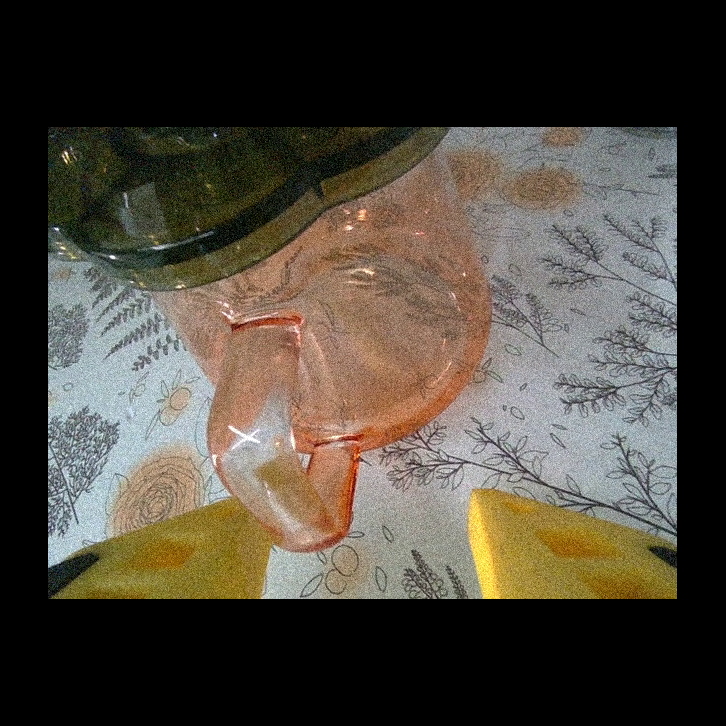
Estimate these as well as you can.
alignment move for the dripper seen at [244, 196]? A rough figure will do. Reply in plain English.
In the plane perpendicular to the gripper's axis, the tool must move to align with the dripper seen at [244, 196] by 2 centimeters to the left and 7 centimeters up.
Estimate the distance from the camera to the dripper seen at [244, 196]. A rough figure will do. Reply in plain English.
In camera coordinates, the dripper seen at [244, 196] has a depth of 5 centimeters.
